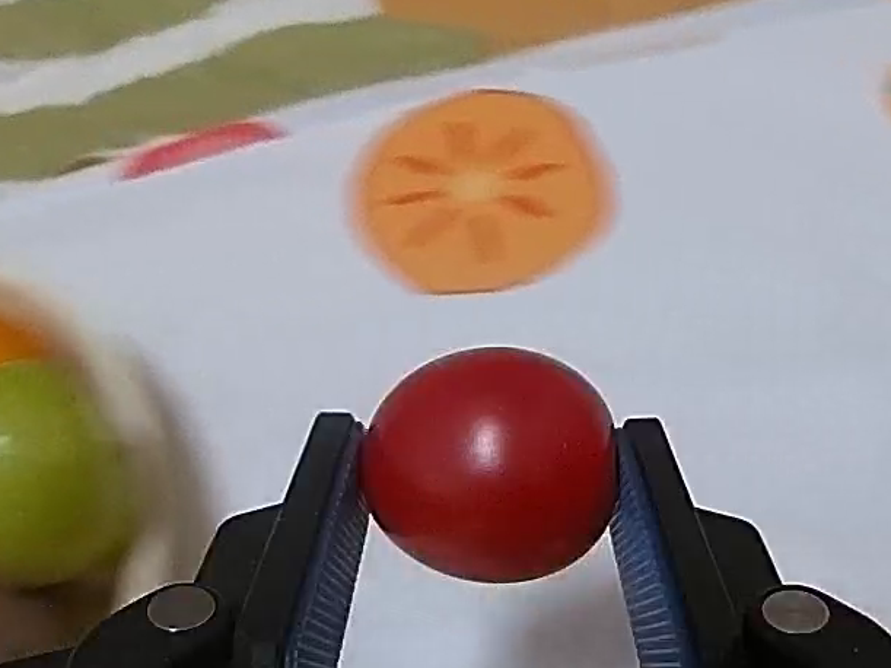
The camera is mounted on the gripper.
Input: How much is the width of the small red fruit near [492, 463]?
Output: 0.032 m
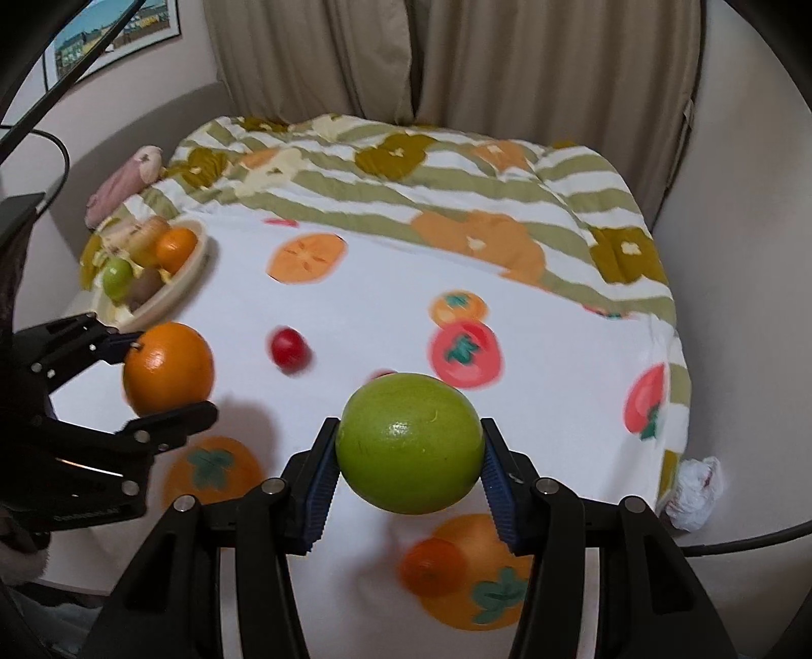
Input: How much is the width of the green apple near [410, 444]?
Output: 0.050 m
